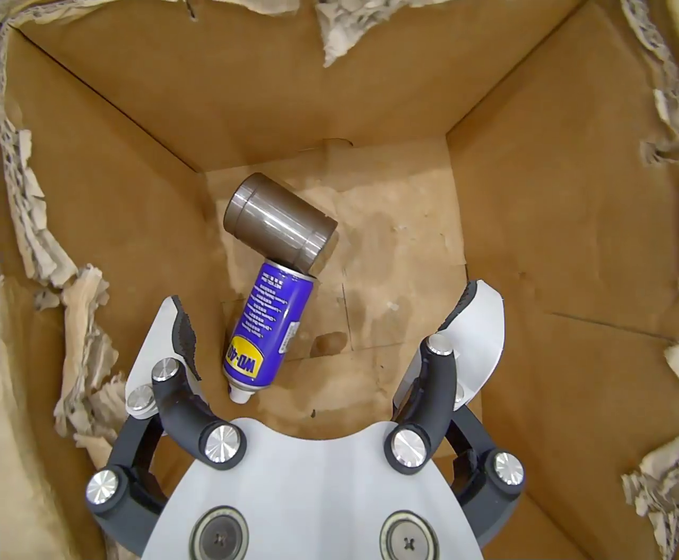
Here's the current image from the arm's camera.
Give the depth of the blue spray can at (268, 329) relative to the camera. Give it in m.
It's 0.179 m away.
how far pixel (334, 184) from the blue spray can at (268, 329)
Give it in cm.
The distance is about 13.2 cm.
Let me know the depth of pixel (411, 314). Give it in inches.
Roughly 8.7 in from the viewpoint.
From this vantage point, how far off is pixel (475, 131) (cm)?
I'd say 17.0 cm.
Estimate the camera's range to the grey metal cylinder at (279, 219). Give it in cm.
The grey metal cylinder at (279, 219) sits about 16.9 cm away.
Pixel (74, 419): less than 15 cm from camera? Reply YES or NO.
YES
